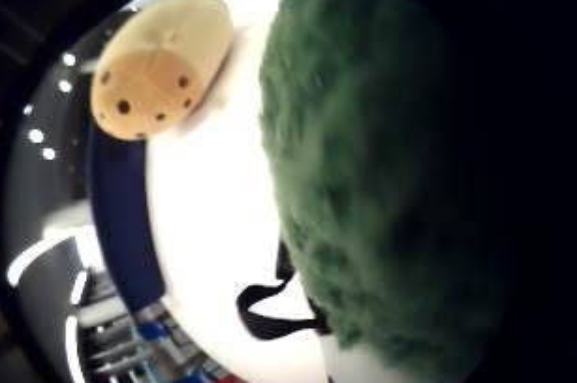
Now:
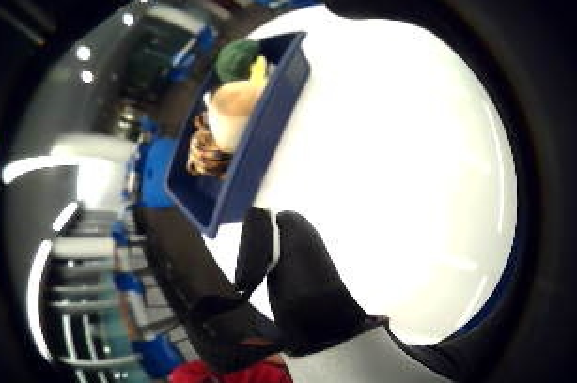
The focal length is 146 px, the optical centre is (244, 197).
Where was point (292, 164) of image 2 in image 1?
[163, 244]
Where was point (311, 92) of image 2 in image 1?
[152, 150]
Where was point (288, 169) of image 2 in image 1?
[164, 250]
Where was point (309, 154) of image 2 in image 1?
[167, 234]
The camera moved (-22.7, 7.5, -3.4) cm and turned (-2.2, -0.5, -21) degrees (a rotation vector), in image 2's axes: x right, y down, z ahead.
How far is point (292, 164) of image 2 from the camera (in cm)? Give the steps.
Same point in image 1: (163, 244)
Lens distortion: too large to triangulate
Estimated depth ≈ 24.3 cm
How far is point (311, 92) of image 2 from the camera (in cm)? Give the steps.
Same point in image 1: (152, 150)
Lens distortion: too large to triangulate
Estimated depth ≈ 22.3 cm
